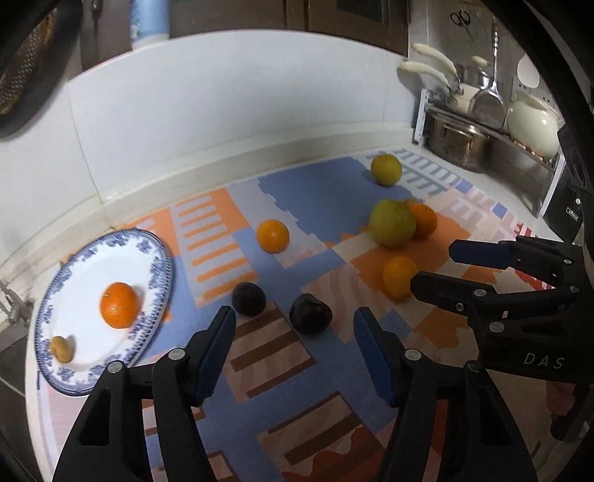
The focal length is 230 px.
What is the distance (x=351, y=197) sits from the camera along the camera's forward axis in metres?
0.296

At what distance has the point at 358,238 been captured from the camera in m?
0.236

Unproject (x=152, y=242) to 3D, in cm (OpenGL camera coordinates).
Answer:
(-16.0, 1.0, -22.2)

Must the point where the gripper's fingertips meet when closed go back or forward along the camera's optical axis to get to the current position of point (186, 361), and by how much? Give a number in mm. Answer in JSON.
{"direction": "back", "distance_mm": 61}

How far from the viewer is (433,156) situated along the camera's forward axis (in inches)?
17.86

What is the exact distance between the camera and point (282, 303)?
7.09 inches

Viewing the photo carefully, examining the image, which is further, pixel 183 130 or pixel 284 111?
pixel 284 111

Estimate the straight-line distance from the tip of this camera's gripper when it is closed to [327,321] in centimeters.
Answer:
3.4

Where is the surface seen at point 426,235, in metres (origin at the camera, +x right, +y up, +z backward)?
(0.145, 0.018, -0.222)

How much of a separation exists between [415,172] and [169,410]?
460mm

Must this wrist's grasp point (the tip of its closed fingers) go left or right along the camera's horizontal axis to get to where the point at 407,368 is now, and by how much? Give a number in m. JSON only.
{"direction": "right", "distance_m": 0.040}

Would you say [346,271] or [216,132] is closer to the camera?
[346,271]

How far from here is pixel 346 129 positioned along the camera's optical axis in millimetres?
403

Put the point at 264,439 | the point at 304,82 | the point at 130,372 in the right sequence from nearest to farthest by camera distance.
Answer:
the point at 130,372
the point at 264,439
the point at 304,82

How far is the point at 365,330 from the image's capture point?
9.5 centimetres

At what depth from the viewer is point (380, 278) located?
19.5 cm

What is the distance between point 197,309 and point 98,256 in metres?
0.182

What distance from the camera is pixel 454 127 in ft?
1.222

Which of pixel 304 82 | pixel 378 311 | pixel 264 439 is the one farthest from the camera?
pixel 304 82

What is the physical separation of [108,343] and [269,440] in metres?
0.157

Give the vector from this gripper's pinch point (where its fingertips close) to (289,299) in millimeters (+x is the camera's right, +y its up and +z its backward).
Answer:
(-4, -4, -53)

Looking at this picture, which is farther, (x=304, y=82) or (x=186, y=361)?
(x=304, y=82)

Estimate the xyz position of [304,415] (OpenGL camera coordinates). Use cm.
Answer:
(0.6, -10.2, -11.7)

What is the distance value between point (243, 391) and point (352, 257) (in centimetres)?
15.2

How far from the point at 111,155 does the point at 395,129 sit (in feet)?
1.924

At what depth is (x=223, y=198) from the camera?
29.8 cm

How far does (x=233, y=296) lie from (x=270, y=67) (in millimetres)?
330
